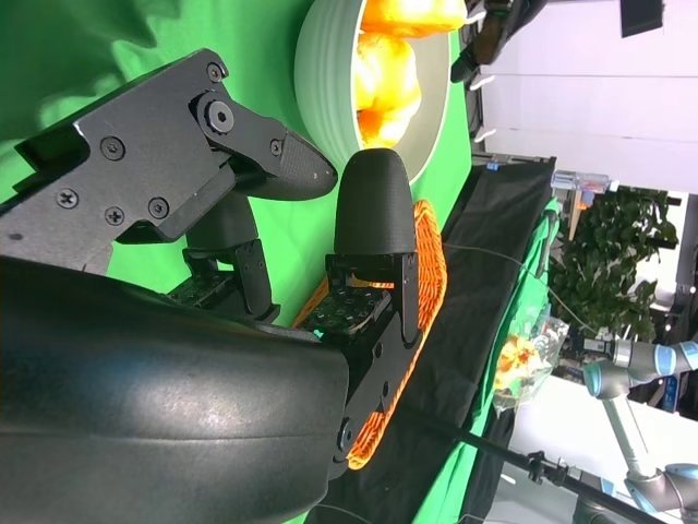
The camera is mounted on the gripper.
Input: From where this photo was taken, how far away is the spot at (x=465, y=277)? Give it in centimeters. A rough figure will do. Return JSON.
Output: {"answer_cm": 110}
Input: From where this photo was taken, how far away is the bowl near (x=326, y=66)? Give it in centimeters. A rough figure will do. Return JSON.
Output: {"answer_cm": 33}
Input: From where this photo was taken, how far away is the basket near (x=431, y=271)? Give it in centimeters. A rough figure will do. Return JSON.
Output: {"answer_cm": 58}
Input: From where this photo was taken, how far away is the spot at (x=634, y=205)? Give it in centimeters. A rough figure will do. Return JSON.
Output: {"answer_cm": 398}
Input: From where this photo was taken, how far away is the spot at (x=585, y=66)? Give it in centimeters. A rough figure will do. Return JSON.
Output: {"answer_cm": 210}
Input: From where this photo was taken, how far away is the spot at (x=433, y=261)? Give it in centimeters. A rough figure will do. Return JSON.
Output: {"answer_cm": 57}
